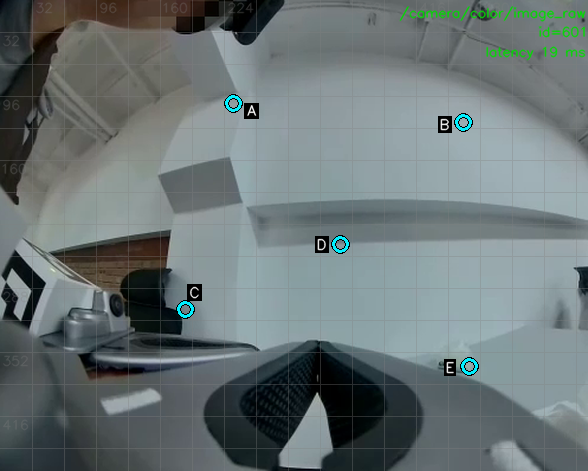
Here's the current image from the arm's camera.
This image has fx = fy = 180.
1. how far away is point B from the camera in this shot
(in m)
0.786
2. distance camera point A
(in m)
0.848
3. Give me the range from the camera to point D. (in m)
0.851
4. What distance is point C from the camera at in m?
0.721
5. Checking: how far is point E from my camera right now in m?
0.350
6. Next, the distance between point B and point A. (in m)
1.421
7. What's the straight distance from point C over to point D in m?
0.783
